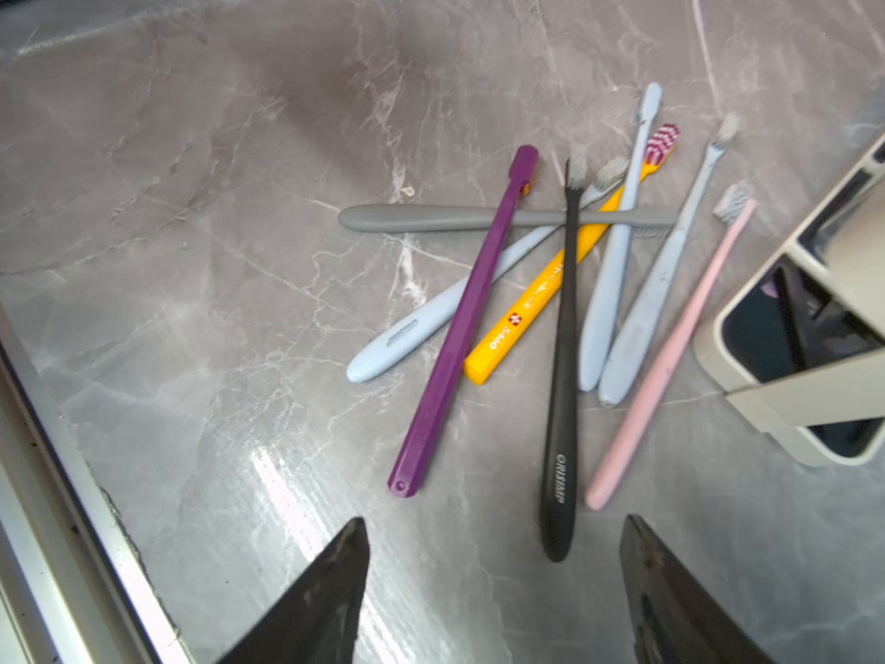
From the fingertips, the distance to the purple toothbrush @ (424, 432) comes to 78 millimetres.
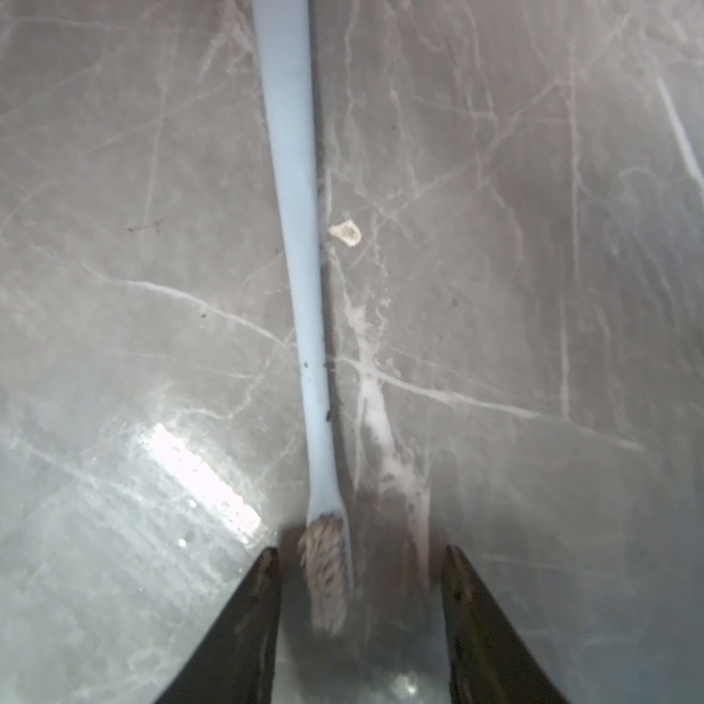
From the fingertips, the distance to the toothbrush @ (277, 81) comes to 117 millimetres.
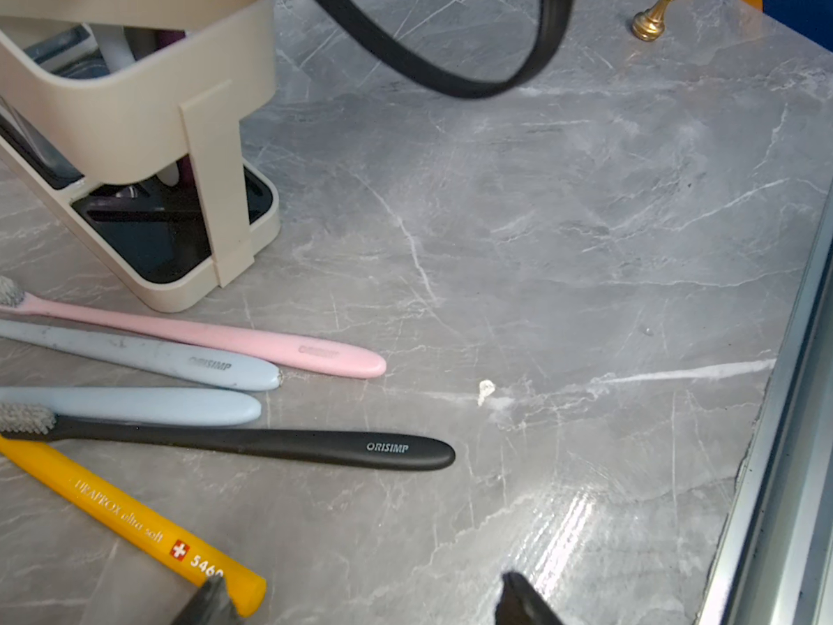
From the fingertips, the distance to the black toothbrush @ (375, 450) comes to 105 millimetres.
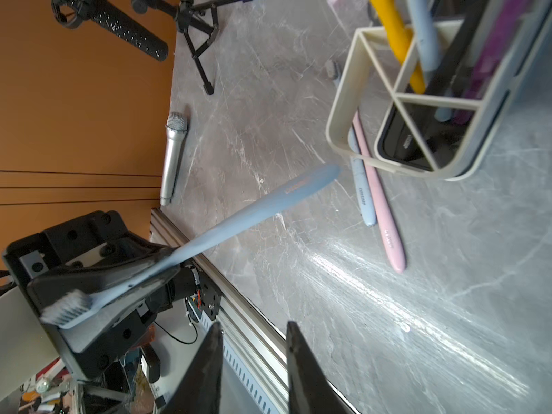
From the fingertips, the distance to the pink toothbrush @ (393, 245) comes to 198 millimetres.
